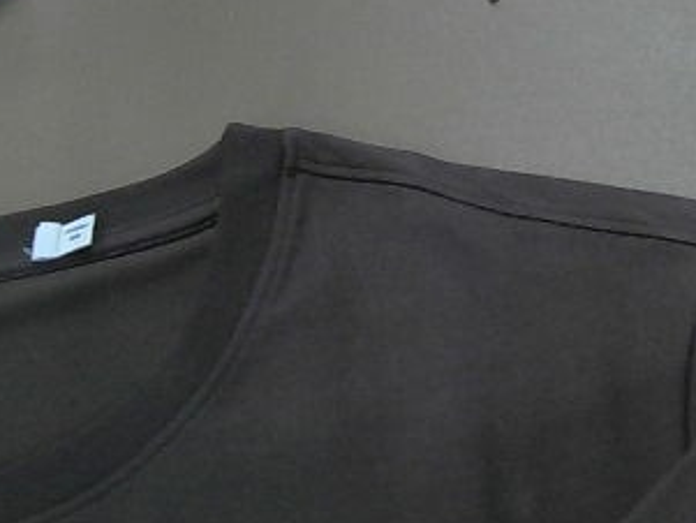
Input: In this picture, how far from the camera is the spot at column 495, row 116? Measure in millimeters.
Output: about 318 millimeters
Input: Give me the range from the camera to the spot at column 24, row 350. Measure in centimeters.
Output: about 32.2 centimeters
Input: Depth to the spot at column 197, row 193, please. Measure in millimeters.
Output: about 331 millimeters
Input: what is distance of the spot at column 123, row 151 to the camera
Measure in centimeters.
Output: about 34.7 centimeters
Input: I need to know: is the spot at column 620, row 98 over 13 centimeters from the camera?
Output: yep
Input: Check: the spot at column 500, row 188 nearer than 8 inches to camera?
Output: nope
